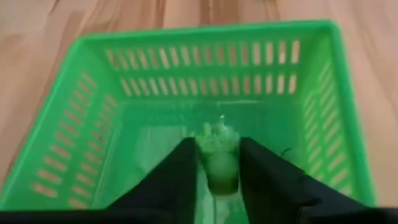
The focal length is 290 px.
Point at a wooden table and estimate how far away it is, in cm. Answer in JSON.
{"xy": [10, 55], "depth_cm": 27.8}
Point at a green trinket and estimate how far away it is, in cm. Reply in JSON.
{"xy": [218, 156], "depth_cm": 10.0}
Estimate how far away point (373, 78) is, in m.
0.187
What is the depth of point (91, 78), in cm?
18.1
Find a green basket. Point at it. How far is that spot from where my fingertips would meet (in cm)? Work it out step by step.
Where the fingertips would meet: pixel (222, 148), depth ≈ 10.9 cm
Green basket: pixel (331, 118), depth ≈ 13.5 cm
Ahead = object depth − fingertip depth = 13.5 − 10.9 = 2.6 cm
Right of the fingertips ≈ 5.4 cm
Down from the fingertips ≈ -1.0 cm
Straight-line distance = √(ahead² + right² + down²) = √(2.6² + 5.4² + (-1.0)²) = 6.1 cm
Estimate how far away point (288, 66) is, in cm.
16.8
